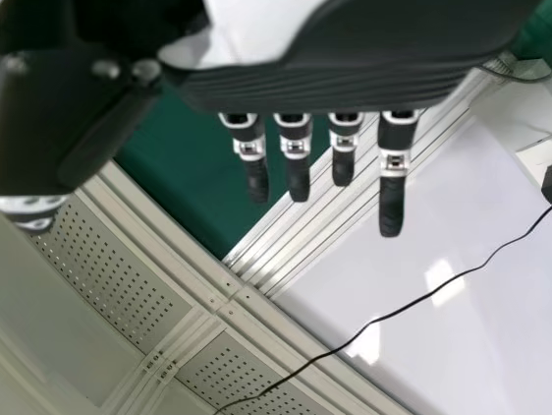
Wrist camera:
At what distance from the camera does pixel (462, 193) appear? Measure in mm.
501
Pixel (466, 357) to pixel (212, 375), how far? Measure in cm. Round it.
54
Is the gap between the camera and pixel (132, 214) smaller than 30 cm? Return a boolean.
False
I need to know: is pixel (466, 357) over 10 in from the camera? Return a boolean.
True
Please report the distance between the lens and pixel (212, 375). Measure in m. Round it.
0.79
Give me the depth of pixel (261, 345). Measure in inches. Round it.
28
